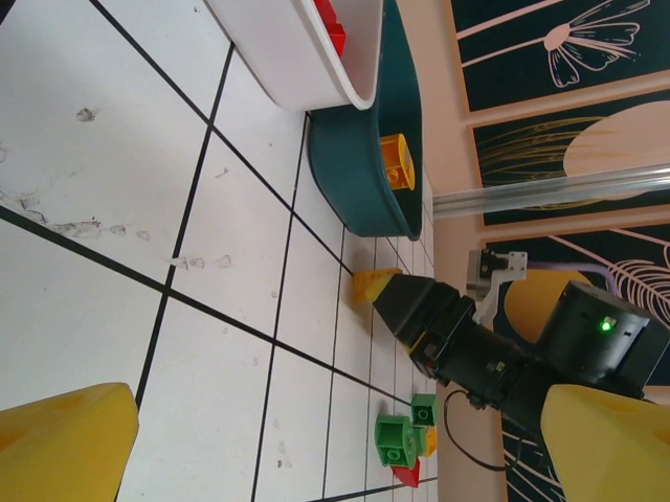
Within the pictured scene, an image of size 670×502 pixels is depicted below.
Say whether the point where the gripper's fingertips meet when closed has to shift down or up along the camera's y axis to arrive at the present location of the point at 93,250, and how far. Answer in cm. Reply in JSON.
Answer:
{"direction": "up", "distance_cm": 3.5}

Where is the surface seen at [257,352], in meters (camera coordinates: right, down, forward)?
(-0.047, 0.062, 0.255)

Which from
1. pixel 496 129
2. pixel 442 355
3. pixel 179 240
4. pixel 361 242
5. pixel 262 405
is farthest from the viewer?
pixel 496 129

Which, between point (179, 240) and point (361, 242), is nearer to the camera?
point (179, 240)

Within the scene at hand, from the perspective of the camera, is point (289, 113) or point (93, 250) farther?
point (289, 113)

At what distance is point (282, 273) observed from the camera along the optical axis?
29.4 cm

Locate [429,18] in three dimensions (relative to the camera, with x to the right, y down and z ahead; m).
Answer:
(0.138, -0.335, 0.585)

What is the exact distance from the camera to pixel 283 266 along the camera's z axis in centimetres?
29.6

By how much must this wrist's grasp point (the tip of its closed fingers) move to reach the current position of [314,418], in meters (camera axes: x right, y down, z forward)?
(-0.016, 0.093, 0.223)

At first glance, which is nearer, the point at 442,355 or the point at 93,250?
the point at 93,250

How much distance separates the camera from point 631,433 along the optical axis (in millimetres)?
68

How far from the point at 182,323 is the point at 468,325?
0.251 metres

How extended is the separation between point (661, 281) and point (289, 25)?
85.3 centimetres

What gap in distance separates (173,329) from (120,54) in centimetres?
12.6

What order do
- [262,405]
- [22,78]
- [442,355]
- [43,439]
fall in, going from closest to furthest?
[43,439] < [22,78] < [262,405] < [442,355]

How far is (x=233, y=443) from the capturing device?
226mm

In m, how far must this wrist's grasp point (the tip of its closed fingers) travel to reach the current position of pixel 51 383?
0.109

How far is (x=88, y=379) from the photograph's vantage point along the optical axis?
15.3cm

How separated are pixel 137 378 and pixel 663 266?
0.932 m

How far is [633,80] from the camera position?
64.9 cm

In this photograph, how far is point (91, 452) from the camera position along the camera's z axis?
7.9 cm

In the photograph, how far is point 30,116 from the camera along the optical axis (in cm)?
14.3

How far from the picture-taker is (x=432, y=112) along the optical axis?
749mm

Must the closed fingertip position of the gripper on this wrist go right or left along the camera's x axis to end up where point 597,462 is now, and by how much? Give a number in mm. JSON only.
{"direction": "right", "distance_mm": 48}

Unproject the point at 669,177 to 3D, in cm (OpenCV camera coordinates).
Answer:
(67.3, -15.2, 81.9)

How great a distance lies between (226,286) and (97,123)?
0.342ft

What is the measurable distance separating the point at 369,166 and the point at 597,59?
1.737ft
